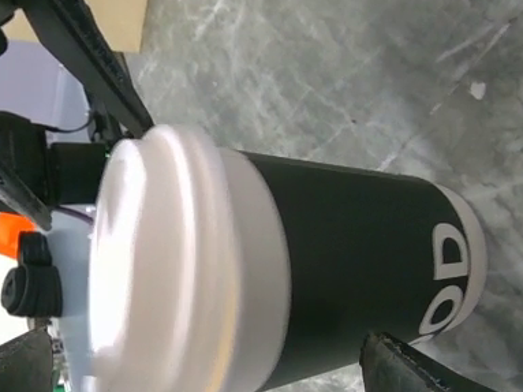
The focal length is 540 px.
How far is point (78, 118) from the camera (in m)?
0.711
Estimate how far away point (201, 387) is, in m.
0.133
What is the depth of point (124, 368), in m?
0.130
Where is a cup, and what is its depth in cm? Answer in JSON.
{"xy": [246, 271], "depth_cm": 12.7}
